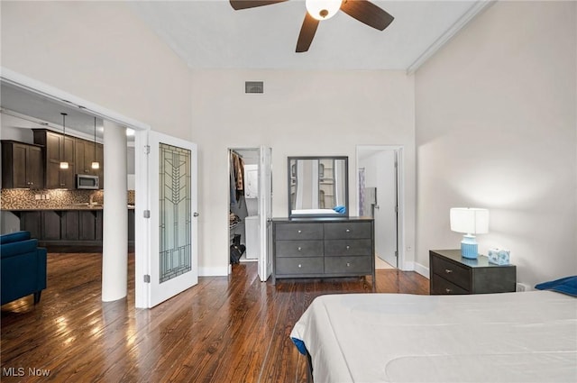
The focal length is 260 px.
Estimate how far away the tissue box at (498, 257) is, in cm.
230.9
